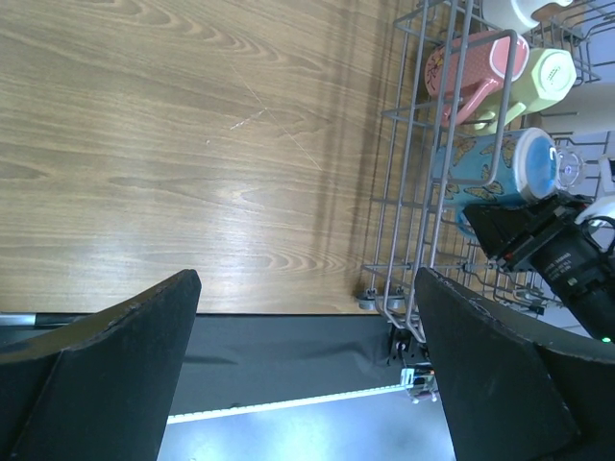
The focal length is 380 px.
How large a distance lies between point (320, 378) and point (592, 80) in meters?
0.703

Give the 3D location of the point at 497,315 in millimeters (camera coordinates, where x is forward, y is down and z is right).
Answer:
(95, 21, 47)

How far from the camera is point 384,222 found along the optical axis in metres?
0.545

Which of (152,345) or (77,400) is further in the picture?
(152,345)

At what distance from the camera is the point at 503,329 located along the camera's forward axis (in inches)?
3.34

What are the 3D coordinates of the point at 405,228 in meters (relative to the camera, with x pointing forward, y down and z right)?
(0.565, -0.008, 0.143)

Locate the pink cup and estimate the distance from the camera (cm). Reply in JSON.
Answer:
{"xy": [471, 67], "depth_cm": 42.6}

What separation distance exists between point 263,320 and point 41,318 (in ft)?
0.753

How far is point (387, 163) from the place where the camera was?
530mm

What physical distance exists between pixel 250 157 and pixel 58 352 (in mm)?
376

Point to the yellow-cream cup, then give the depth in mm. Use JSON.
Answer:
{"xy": [538, 82], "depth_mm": 445}

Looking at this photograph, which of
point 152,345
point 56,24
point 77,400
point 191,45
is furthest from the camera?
point 191,45

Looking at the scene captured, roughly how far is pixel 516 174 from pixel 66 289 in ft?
1.521

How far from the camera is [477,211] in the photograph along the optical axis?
43.3 centimetres

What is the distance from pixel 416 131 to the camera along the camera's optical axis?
54.6cm

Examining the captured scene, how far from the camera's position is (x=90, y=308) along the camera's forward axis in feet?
1.216

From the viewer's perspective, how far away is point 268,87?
42.7 centimetres

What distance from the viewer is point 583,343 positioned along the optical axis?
0.076 meters

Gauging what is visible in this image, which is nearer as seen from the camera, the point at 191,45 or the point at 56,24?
the point at 56,24
